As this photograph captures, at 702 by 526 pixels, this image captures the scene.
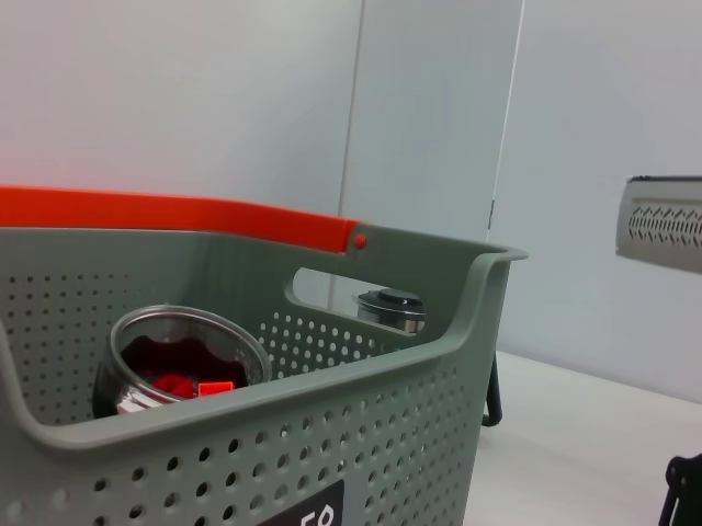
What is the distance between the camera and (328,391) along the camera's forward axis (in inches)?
8.60

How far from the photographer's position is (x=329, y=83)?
0.602 meters

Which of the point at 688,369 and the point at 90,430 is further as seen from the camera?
the point at 688,369

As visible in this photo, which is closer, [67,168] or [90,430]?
[90,430]

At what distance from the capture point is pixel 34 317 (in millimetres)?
400

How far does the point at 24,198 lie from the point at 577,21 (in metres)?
0.750

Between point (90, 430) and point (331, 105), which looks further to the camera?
point (331, 105)

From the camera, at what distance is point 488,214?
0.960 metres

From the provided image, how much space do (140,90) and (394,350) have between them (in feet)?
0.788

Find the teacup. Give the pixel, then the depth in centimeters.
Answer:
(180, 368), 34.4 centimeters

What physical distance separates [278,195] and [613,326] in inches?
20.70

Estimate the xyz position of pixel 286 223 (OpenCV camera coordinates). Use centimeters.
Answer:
(-4.0, -3.1, 46.2)

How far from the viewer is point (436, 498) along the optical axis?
30.9 cm

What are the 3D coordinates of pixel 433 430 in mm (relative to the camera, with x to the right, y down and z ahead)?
(39, 71, 291)

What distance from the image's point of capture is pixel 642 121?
0.841m

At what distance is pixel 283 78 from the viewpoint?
1.817 ft

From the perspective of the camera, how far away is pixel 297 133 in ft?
1.902

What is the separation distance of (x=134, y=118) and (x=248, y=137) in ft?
0.351
